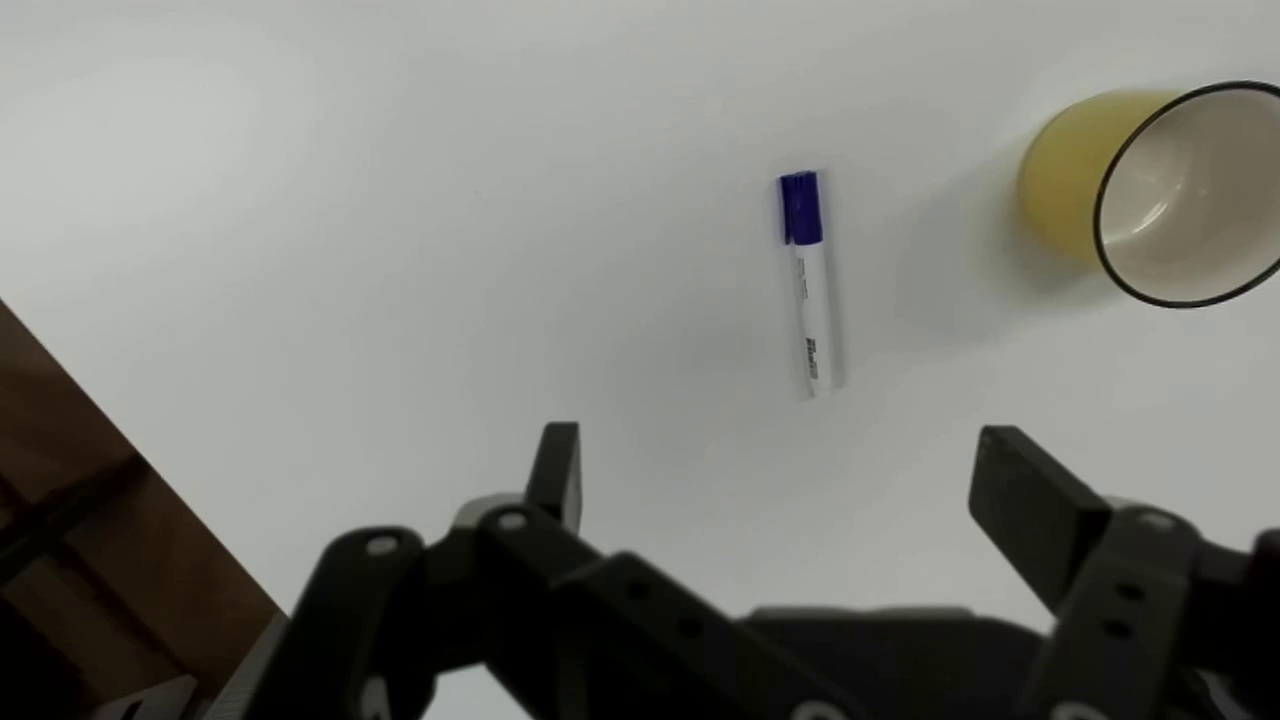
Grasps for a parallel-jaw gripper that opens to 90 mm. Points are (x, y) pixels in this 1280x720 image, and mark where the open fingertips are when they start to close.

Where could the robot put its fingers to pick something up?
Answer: [[779, 293], [845, 280]]

